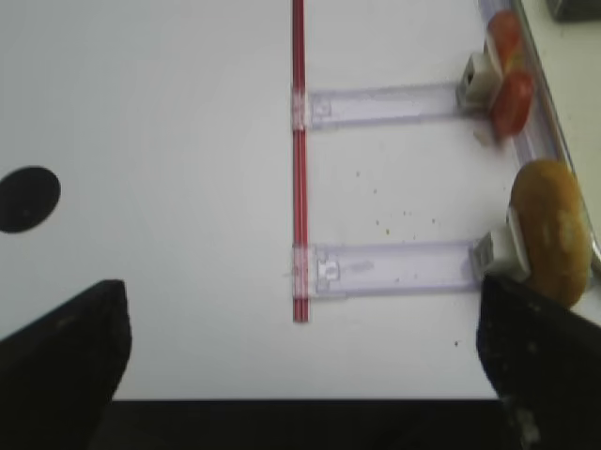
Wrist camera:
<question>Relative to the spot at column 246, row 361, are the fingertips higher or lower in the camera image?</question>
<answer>In the camera image, the fingertips appear higher than the spot at column 246, row 361.</answer>
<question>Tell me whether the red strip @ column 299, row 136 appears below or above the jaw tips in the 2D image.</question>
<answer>The red strip @ column 299, row 136 appears above the jaw tips in the 2D image.</answer>
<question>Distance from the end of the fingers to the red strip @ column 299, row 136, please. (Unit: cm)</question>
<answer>The red strip @ column 299, row 136 is located 26.0cm from the end effector's fingertips.</answer>
